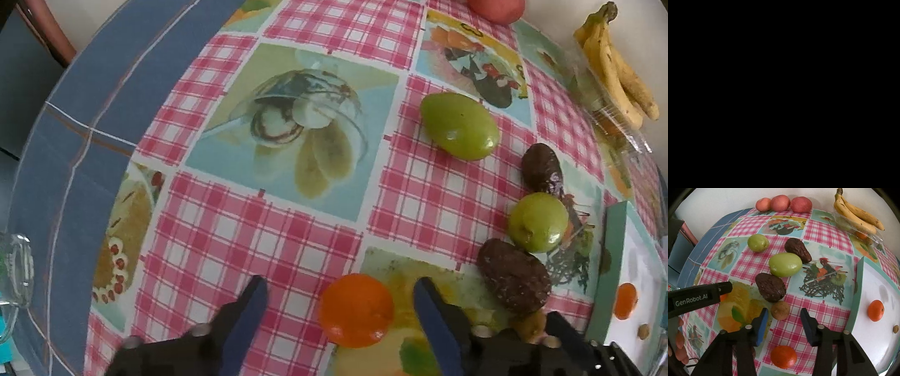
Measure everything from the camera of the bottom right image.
Query: open gripper how much for the small brown round fruit @ <780, 310>? I need it in inches. Just the number.
Result: 1.0
Query: What's the range from the camera to the small brown round fruit @ <780, 310>? I need it in inches. Just the number.
Result: 4.3
